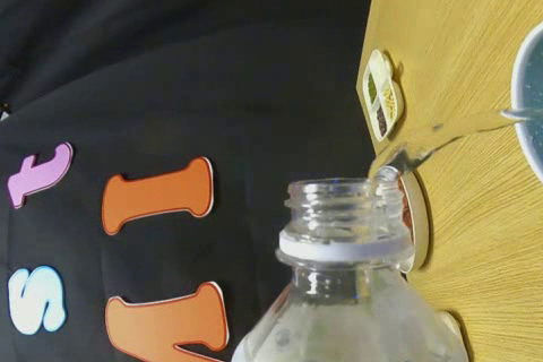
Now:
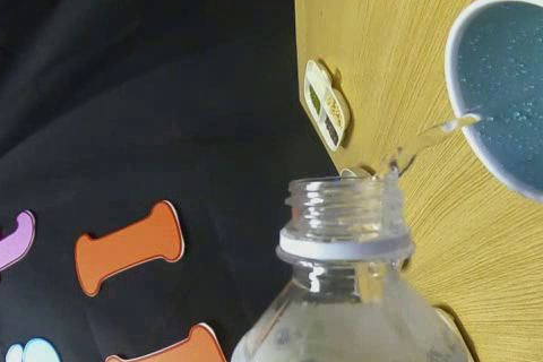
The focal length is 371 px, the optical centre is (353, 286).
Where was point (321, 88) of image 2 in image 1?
[381, 79]
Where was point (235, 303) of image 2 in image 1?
[250, 269]
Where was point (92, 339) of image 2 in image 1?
[100, 278]
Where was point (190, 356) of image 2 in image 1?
[193, 312]
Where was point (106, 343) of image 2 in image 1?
[114, 284]
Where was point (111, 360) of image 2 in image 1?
[114, 301]
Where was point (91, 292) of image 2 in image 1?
[110, 231]
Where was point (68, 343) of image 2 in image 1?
[75, 277]
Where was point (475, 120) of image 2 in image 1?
[531, 124]
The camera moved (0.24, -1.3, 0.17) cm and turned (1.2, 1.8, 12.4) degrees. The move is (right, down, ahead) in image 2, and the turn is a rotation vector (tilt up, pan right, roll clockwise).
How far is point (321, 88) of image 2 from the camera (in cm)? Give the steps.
In image 1: (381, 79)
Lens distortion: too large to triangulate
Depth: about 53.4 cm
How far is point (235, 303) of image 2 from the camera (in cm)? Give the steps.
In image 1: (250, 269)
Lens distortion: small
Corrected for the turn = (250, 269) rotated by (-1.2, -1.8, -12.4) degrees = (237, 301)
Shift in x = 237 - 235 = 2 px, too small to triangulate
Depth: about 73.6 cm
